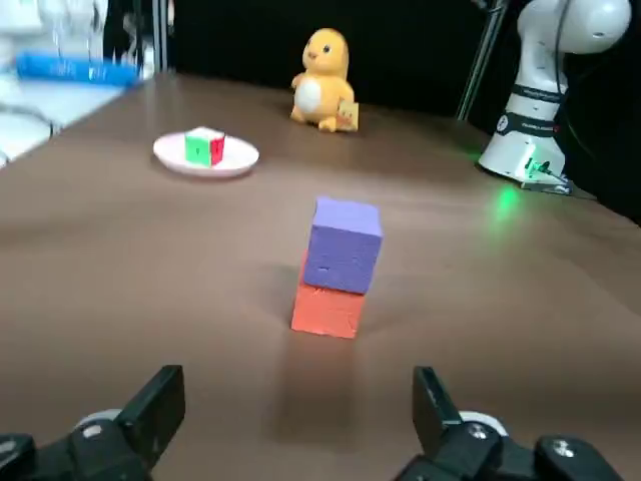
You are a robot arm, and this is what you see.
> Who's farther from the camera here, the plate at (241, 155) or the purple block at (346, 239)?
My answer is the plate.
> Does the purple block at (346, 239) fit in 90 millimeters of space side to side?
Yes.
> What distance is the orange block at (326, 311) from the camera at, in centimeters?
The camera is 36.9 centimeters from the orange block at (326, 311).
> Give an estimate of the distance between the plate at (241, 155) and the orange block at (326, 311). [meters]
I'd say 0.452 meters.
